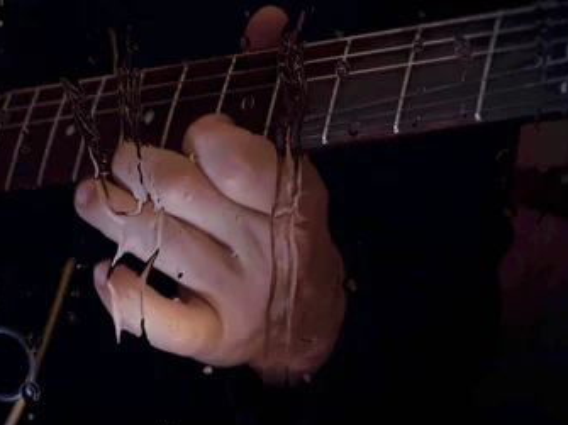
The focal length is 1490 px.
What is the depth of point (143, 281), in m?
0.682
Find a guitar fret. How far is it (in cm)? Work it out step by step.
Pixel: (487, 65)
Opposite edges: (475, 119), (501, 12)
Size in the image = √((501 − 475)² + (119 − 12)²) = 110 px
Real size ≈ 4.5 cm
Distance from the camera = focal length × real size / size in the image = 1490 × 4.5 / 110 = 61.0 cm
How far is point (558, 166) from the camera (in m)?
0.632
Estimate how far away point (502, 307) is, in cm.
65.5
